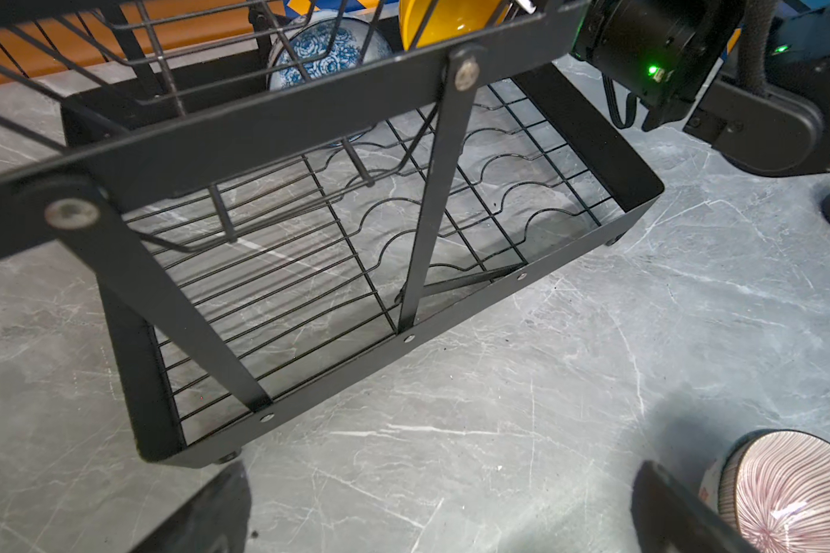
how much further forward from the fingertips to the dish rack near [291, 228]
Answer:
About 27.0 centimeters.
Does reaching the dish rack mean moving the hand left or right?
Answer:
Should be left.
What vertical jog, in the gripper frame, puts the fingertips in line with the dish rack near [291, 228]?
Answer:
It's 4.9 centimeters down in the gripper's frame.
